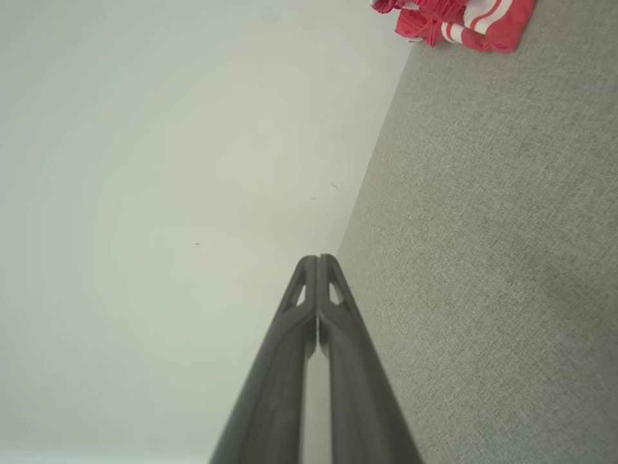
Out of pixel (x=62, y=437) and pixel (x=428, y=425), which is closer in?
Pixel (x=428, y=425)

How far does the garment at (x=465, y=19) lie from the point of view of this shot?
22.8 cm

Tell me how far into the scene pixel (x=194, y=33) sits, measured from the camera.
50.6 cm

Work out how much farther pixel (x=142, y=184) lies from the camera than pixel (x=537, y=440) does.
45.2 cm

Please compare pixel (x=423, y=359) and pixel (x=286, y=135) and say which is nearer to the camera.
Pixel (x=423, y=359)

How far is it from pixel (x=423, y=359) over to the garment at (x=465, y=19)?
25.0 cm

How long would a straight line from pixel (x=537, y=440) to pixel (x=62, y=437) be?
96.0 cm

